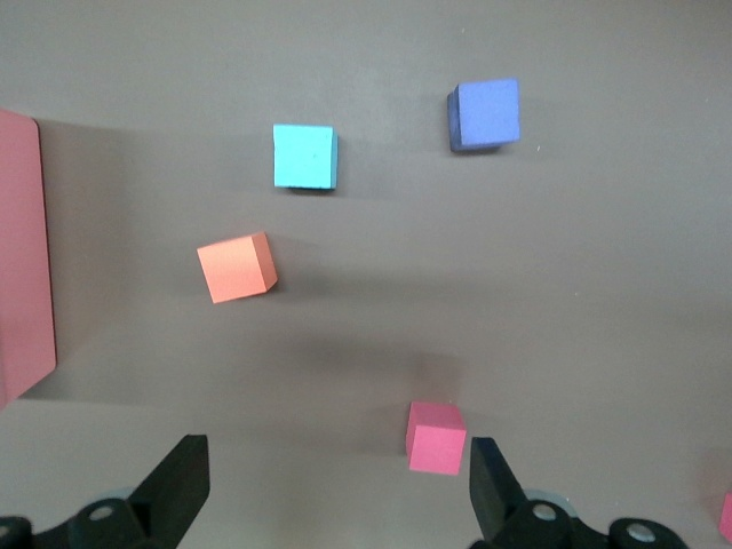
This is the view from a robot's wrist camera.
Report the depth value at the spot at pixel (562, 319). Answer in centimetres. Close to 54.2 centimetres.
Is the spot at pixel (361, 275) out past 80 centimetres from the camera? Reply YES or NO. NO
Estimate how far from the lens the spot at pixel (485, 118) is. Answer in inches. It's 17.0 inches away.
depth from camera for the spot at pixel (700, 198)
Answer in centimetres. The spot at pixel (700, 198) sits about 51.2 centimetres away.
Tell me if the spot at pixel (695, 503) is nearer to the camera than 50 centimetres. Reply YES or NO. NO
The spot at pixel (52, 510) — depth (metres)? Close to 0.590 metres.
